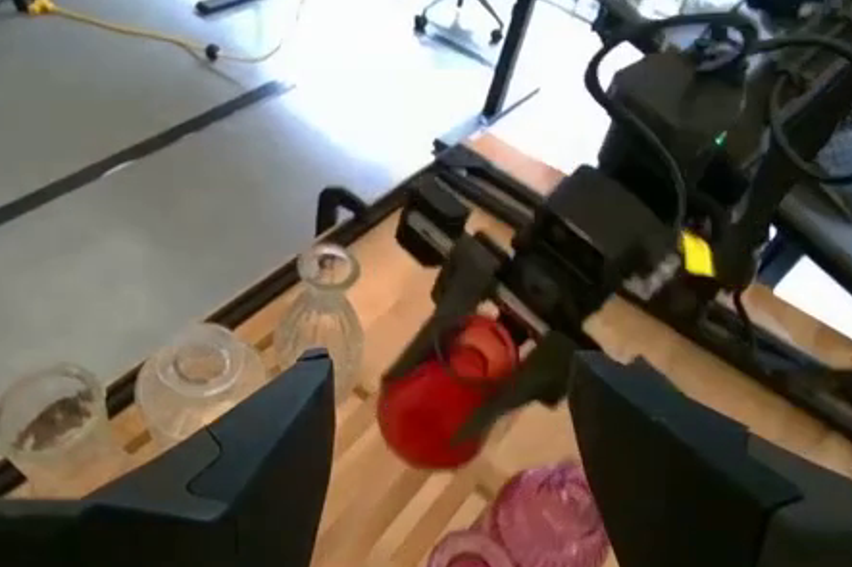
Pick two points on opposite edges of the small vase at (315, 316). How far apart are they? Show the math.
Real span ≈ 5.3 cm
Edges: (289, 308), (362, 331)
Span in the image = √((362 − 289)² + (331 − 308)²) = 77 px
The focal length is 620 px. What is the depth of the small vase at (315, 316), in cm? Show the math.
Distance from the camera = focal length × real span / span in the image = 620 × 5.3 / 77 = 42.7 cm
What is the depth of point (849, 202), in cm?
86.8
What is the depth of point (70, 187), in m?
2.028
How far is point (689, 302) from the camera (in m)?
0.741
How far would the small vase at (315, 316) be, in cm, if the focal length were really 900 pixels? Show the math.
Distance from the camera = focal length × real span / span in the image = 900 × 5.3 / 77 = 61.9 cm
